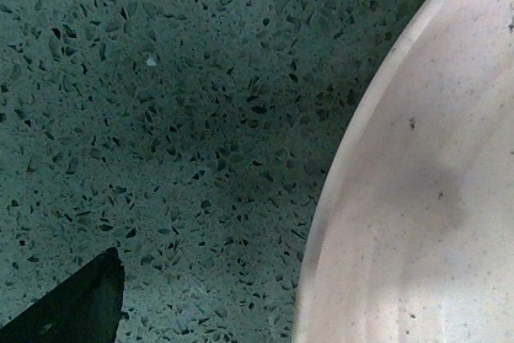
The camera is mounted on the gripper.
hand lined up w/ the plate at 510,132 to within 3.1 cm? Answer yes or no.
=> No.
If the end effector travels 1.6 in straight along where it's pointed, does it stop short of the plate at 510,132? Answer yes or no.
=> No.
